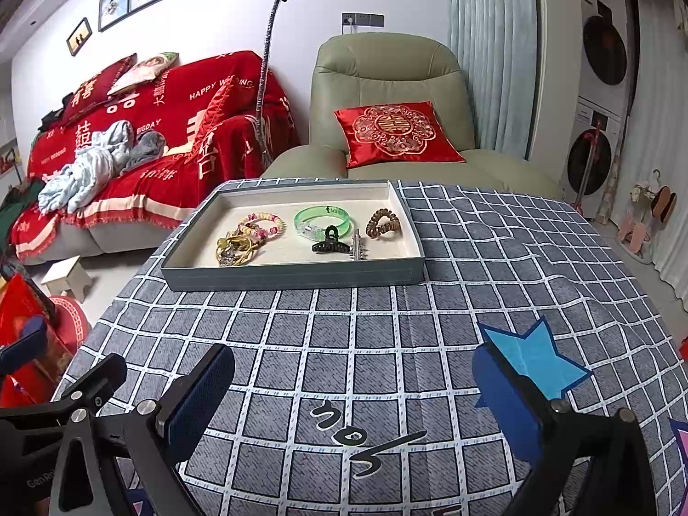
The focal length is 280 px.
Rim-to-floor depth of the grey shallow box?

0.029 metres.

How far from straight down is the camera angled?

53°.

